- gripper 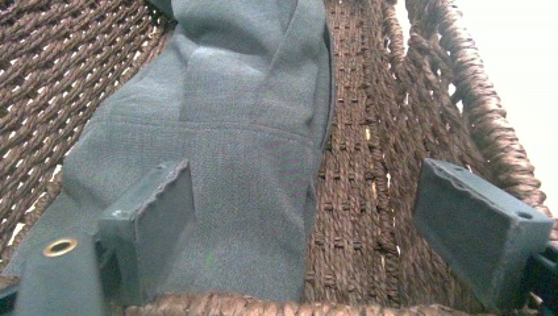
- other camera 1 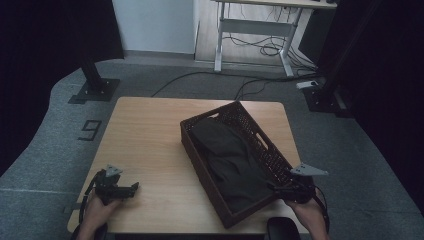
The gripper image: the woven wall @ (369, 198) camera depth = 8.2 in
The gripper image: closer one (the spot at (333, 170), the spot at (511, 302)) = the spot at (511, 302)
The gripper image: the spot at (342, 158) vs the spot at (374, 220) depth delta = 1.3 in
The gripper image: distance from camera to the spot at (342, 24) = 13.7 in
